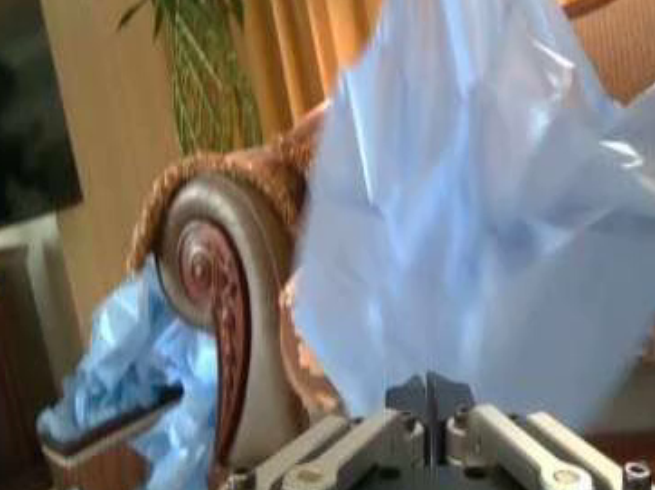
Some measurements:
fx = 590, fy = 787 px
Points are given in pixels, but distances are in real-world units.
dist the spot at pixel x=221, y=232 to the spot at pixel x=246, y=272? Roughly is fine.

Roughly 8 cm.

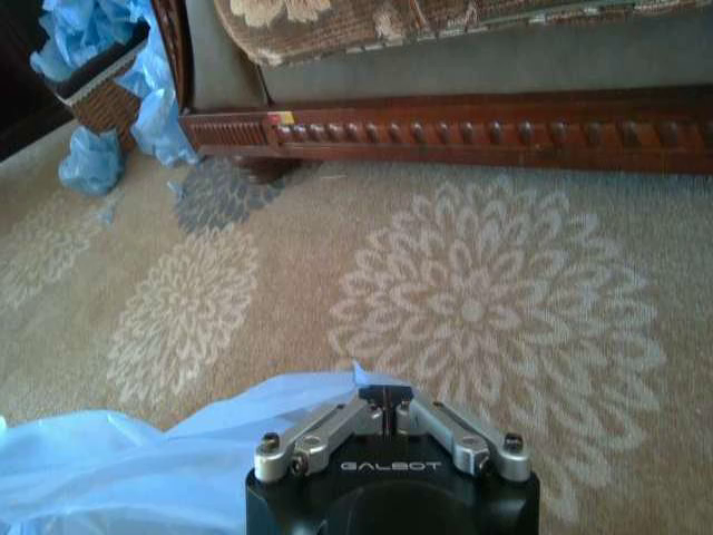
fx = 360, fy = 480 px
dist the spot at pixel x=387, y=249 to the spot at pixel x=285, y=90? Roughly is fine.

Roughly 28 cm.

